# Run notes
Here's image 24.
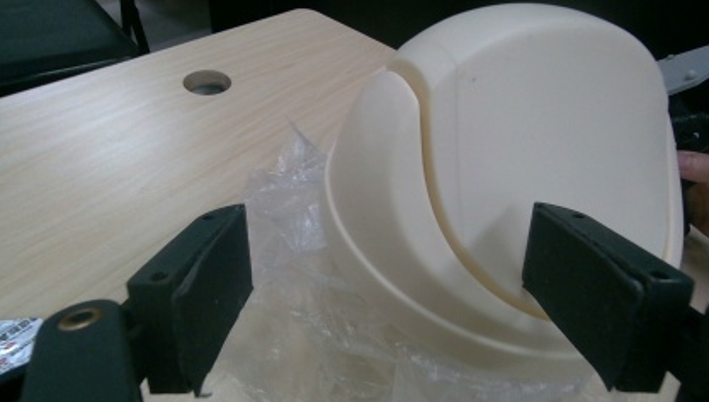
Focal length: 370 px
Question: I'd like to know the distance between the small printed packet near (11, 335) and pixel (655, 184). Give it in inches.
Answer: Around 13.3 inches.

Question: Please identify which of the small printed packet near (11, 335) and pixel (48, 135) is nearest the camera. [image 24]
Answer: The small printed packet near (11, 335).

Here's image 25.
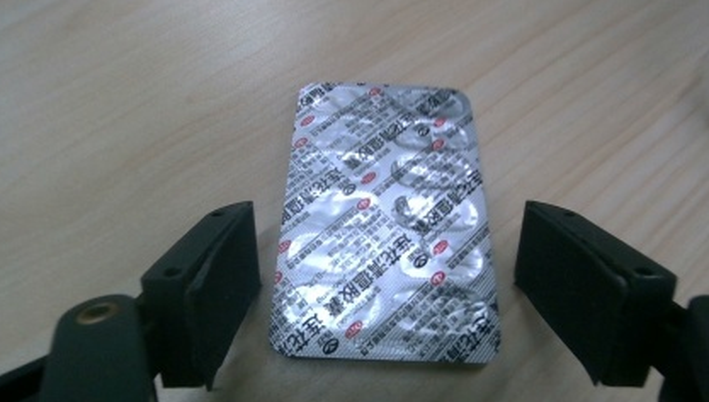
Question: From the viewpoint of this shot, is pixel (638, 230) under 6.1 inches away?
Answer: Yes.

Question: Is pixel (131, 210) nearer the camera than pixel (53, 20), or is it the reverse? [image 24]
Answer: Pixel (131, 210).

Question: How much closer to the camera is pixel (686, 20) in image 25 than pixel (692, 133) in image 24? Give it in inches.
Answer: 4.3 inches.

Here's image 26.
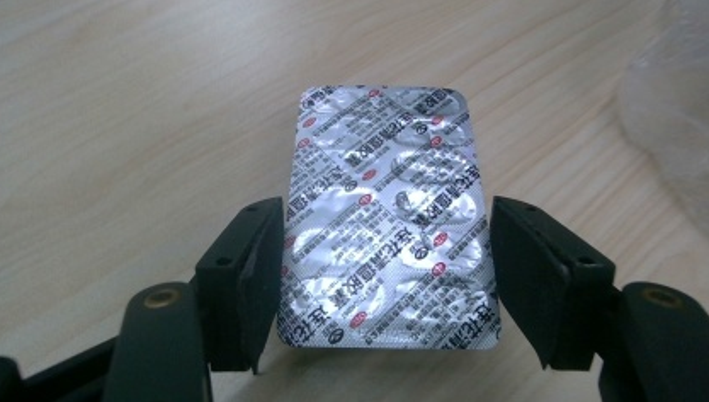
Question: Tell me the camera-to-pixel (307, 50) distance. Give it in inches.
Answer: Around 7.1 inches.

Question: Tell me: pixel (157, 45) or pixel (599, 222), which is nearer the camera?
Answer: Pixel (599, 222).

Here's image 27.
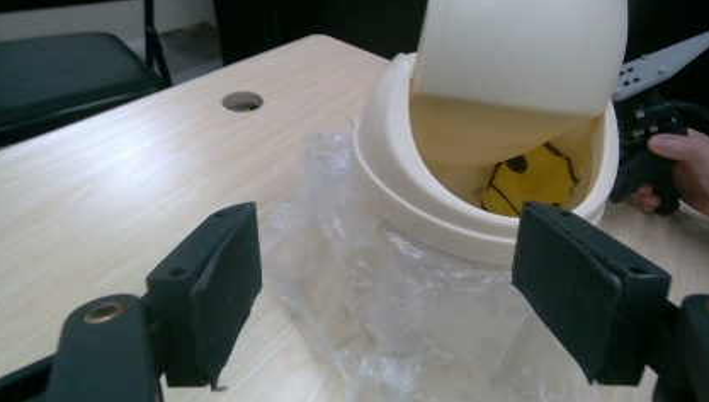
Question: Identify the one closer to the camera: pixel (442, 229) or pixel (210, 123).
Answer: Pixel (442, 229).

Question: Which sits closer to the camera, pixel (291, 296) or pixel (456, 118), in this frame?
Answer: Pixel (456, 118).

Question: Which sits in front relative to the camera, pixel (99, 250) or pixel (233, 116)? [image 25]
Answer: Pixel (99, 250).

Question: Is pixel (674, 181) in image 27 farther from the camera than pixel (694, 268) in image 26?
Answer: Yes.

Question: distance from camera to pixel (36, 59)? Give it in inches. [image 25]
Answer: Around 6.0 inches.

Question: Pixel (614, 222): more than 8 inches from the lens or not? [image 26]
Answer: No.

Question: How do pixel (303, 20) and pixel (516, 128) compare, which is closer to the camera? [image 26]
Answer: Pixel (516, 128).

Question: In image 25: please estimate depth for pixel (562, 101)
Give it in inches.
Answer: Around 5.6 inches.

